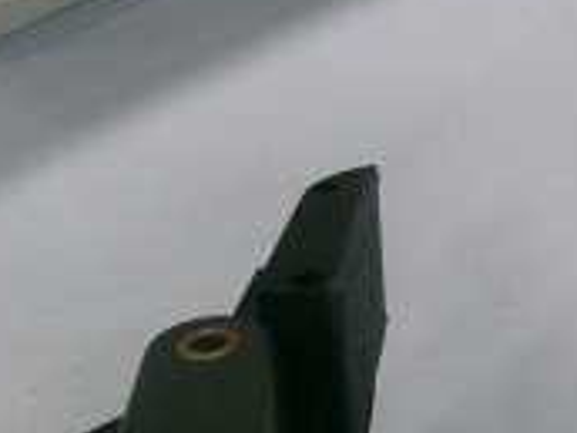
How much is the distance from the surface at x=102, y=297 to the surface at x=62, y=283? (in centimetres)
About 1.0 cm
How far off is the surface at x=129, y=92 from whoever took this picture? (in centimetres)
About 20.9 cm
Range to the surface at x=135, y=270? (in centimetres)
About 17.7 cm
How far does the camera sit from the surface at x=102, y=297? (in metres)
About 0.174 m
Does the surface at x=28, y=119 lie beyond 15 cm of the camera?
Yes
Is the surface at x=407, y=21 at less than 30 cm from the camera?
Yes
